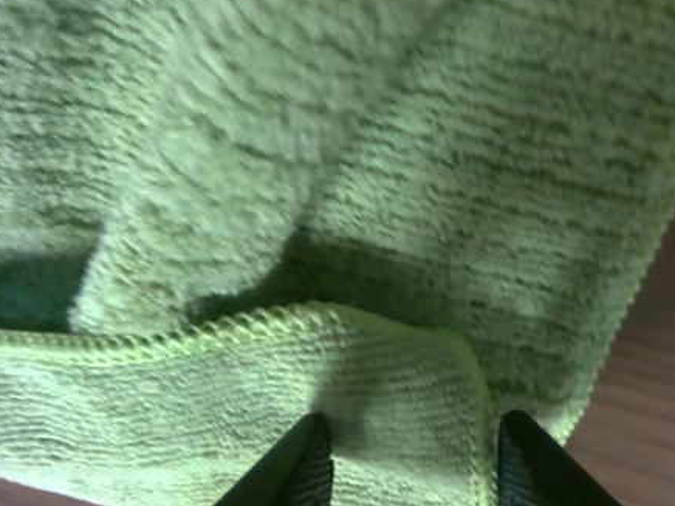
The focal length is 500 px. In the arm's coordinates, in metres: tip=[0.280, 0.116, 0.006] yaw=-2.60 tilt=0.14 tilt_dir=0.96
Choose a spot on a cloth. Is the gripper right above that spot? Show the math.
Cloth: at (404, 157)
Where the gripper would land: (410, 434)
Error right in the picture ~ -0.002 m
Error up in the picture ~ 0.053 m
Picture right, in the arm's axes = (cos(yaw), sin(yaw)) = (cos(-2.60), sin(-2.60)) = (-0.857, -0.516)
Picture up, in the arm's axes = (-sin(yaw), cos(yaw)) = (0.516, -0.857)
Move = error right * picture right + error up * picture up = -0.002 * (-0.857, -0.516) + 0.053 * (0.516, -0.857) = (0.029, -0.044) m
Target = tip + move = (0.280, 0.116) + (0.029, -0.044) = (0.309, 0.072) m
Length of the move = sqrt(0.029**2 + (-0.044)**2) = 0.053 m
Lined up (within 0.02 m)? 0.053 >= 0.02, so no
